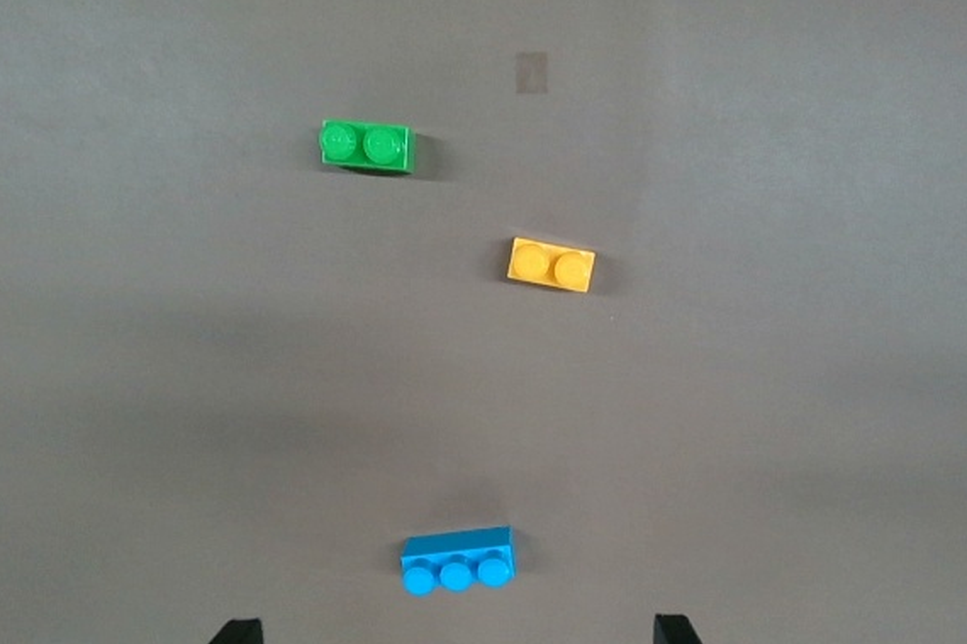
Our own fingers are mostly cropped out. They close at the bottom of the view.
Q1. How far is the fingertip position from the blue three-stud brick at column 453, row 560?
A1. about 40.3 cm

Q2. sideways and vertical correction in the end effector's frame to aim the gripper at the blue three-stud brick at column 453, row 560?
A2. left by 3.3 cm and down by 12.4 cm

